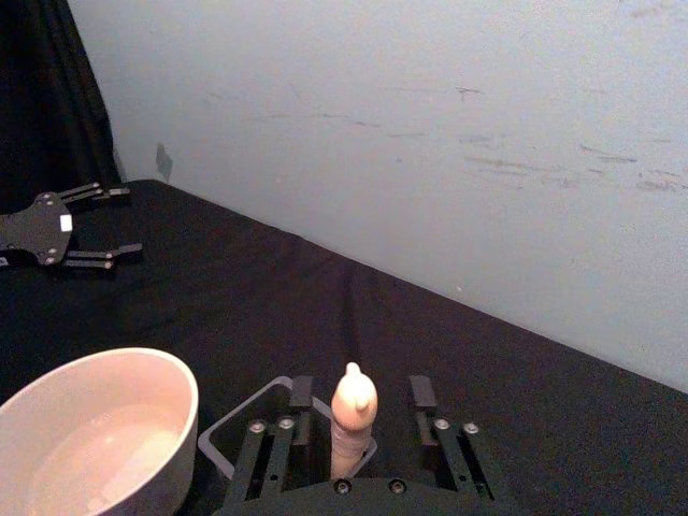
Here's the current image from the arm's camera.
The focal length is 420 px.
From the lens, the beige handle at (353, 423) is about 0.158 metres away.
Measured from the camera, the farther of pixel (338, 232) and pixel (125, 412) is pixel (338, 232).
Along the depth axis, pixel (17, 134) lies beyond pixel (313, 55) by 0.360 metres.
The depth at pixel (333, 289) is 0.489 metres.
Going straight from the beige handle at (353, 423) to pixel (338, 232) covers 0.413 metres.
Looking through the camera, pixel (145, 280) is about 0.526 metres away.
